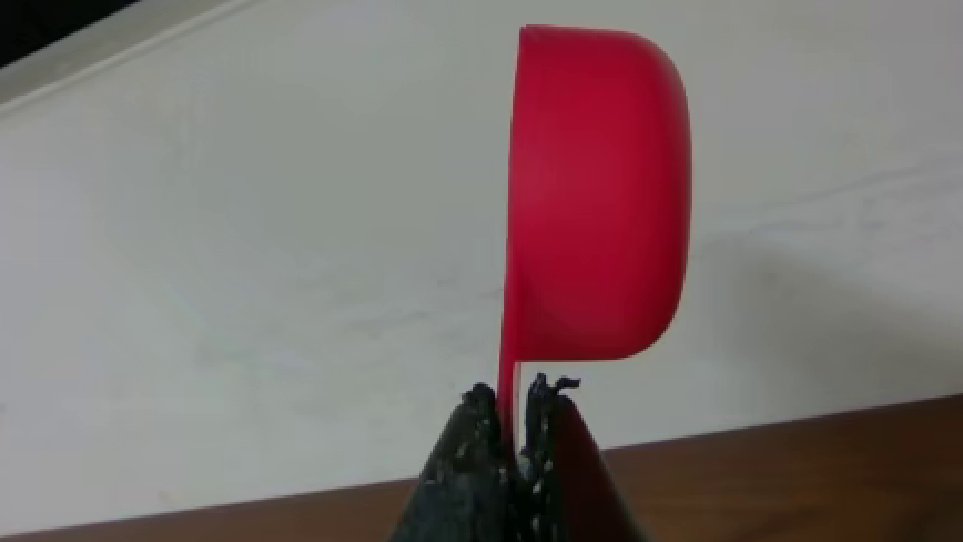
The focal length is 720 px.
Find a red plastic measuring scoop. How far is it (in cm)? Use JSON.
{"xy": [600, 158], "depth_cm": 9.3}
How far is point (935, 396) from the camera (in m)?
0.43
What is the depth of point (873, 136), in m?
0.36
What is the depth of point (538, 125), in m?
0.10
